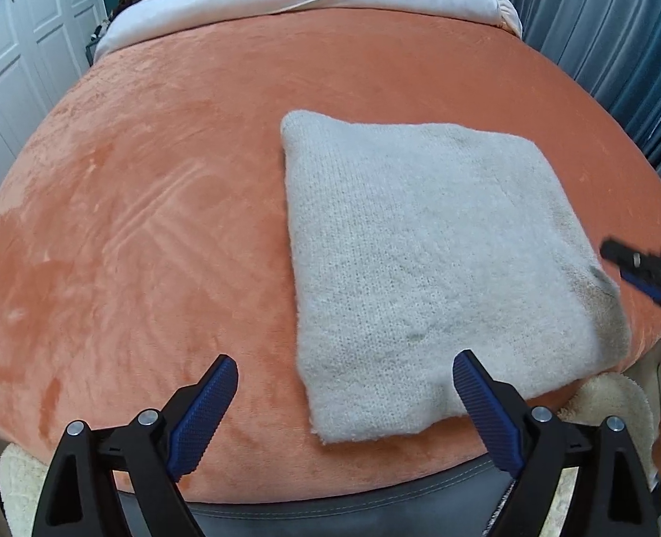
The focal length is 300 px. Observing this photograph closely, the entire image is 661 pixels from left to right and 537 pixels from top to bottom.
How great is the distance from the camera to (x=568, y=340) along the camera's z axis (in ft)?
0.474

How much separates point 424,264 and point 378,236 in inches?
1.24

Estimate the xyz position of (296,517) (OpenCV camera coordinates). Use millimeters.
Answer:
(-27, 182, 160)

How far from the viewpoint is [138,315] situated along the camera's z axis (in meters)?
0.199

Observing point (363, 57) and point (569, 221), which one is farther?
point (363, 57)

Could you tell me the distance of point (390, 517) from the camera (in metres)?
0.159

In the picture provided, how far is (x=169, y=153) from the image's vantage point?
0.293 metres

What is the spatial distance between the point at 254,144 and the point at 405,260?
22.7 cm

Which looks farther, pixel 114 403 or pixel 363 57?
pixel 363 57

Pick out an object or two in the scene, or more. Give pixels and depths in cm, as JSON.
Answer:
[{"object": "orange blanket", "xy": [153, 200], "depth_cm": 25.7}]

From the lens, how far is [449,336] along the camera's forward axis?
15.1 cm

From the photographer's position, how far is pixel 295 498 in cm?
15.6

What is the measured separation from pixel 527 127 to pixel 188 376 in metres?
0.564

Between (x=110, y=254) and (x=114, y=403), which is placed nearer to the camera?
(x=114, y=403)

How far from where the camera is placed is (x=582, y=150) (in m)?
0.375

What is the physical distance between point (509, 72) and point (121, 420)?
0.926m

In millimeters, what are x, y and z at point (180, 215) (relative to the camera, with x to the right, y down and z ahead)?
(-139, -49, 248)

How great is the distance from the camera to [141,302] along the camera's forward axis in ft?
0.673
